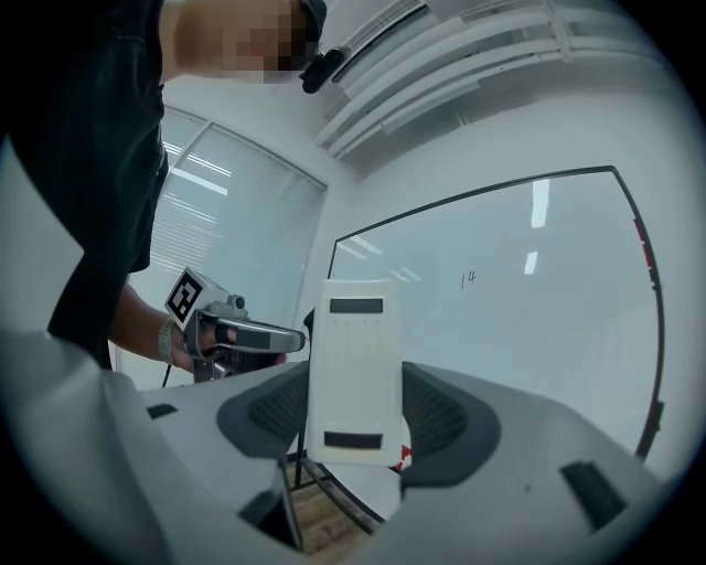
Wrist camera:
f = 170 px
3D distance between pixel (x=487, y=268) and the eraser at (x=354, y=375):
46.4 cm.
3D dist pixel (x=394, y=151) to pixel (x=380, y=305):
182.8 cm.
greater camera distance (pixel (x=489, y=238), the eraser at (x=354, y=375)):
Pixel (x=489, y=238).
